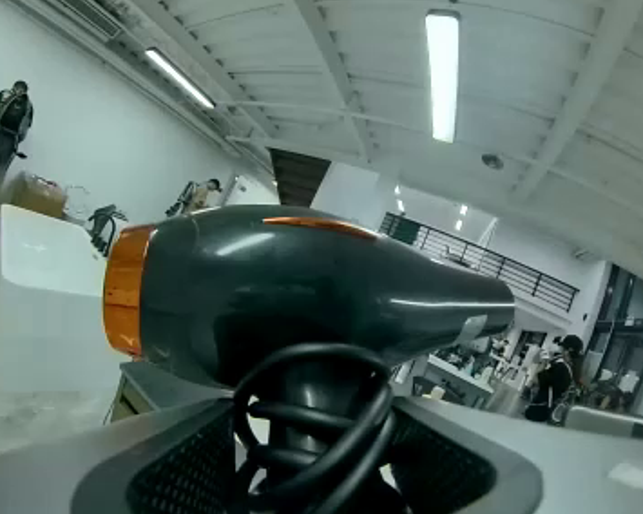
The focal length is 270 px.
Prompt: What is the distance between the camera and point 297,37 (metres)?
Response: about 2.22 meters

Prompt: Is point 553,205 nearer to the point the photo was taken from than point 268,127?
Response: yes

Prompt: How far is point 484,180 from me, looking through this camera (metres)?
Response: about 3.11 meters

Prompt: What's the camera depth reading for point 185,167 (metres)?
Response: about 4.81 meters

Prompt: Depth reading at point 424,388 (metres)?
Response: about 2.29 meters

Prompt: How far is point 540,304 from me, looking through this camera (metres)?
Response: about 7.21 meters

